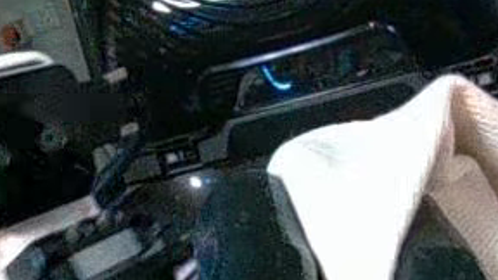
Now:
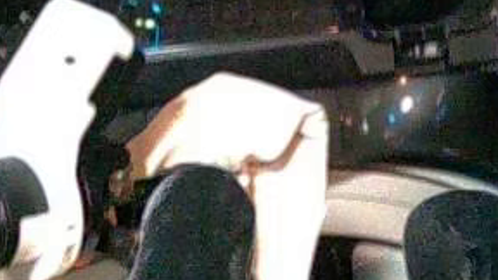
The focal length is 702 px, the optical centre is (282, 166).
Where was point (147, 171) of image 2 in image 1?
hidden
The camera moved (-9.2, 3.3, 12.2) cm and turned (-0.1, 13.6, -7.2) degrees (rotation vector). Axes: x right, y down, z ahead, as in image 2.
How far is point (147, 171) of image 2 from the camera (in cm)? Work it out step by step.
Same point in image 1: hidden, so can't triangulate
Estimated depth: about 36.5 cm
